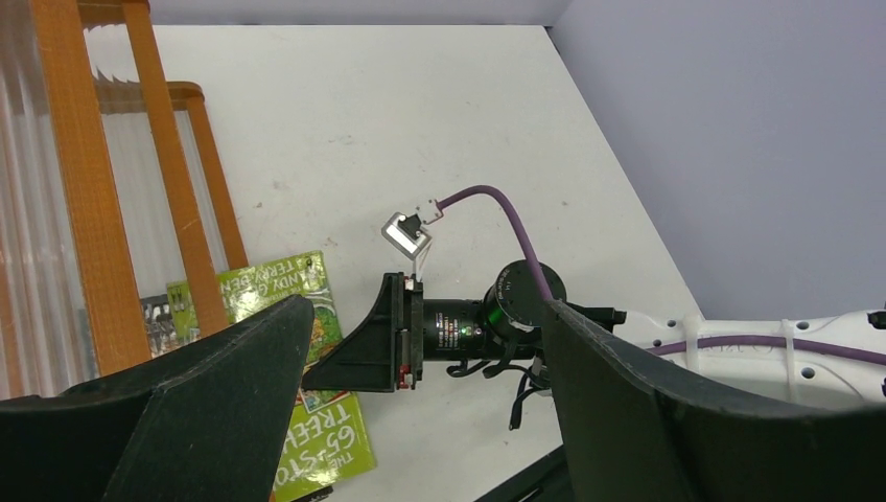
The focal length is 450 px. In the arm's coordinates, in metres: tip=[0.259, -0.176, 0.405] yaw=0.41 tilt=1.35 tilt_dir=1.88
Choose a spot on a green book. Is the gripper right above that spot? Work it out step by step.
Green book: pixel (313, 439)
Going straight down, the gripper lands at: (285, 417)
Offset right in the image ≈ 0.015 m
Offset up in the image ≈ -0.026 m
Image right, in the arm's axes = (cos(yaw), sin(yaw)) = (cos(0.41), sin(0.41)) = (0.917, 0.399)
Image up, in the arm's axes = (-sin(yaw), cos(yaw)) = (-0.399, 0.917)
Move = offset right · image right + offset up · image up = 0.015 · (0.917, 0.399) + (-0.026) · (-0.399, 0.917) = (0.024, -0.018) m
Goal = tip + move = (0.259, -0.176) + (0.024, -0.018) = (0.283, -0.194) m
Length of the move = √(0.024² + (-0.018)²) = 0.030 m
Lined up (within 0.02 m)? 0.030 ≥ 0.02, so no
